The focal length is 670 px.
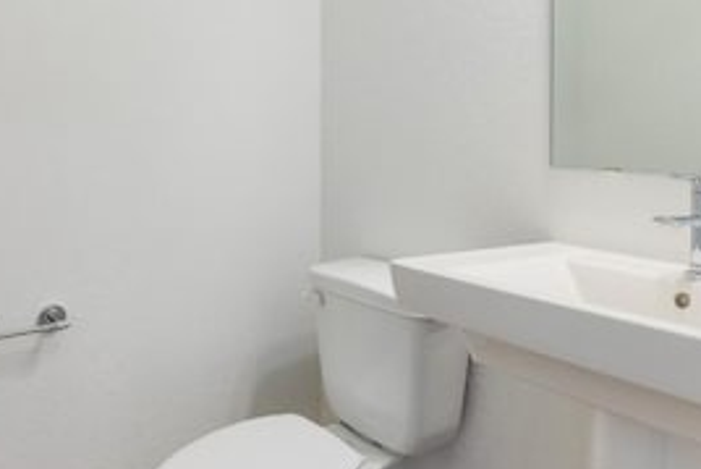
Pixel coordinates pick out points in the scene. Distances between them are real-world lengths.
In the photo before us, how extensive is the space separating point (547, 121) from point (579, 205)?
168mm

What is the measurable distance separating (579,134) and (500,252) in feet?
0.88

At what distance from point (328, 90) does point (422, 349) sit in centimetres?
76

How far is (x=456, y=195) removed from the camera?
1.53m

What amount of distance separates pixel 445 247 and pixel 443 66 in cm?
41

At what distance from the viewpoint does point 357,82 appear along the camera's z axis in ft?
5.69

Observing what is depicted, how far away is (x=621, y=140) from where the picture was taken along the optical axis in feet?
4.03

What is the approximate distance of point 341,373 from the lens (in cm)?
161

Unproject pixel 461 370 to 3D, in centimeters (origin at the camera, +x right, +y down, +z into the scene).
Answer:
(23, 28, 157)

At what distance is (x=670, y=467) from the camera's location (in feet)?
3.23

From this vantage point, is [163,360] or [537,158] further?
[163,360]

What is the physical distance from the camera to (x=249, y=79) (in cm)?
171

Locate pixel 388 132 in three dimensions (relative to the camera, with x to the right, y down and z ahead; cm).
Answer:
(9, -26, 166)

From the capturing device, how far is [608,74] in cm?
124

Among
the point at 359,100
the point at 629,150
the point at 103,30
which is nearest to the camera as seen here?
the point at 629,150

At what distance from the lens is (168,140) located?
5.23 ft

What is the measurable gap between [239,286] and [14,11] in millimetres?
865

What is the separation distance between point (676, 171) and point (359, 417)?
84cm

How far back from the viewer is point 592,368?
0.86 m

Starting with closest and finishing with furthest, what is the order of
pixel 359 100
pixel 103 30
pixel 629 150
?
pixel 629 150 < pixel 103 30 < pixel 359 100

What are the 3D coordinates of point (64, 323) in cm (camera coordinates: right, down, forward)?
(-63, 18, 147)

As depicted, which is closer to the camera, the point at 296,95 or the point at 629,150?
the point at 629,150
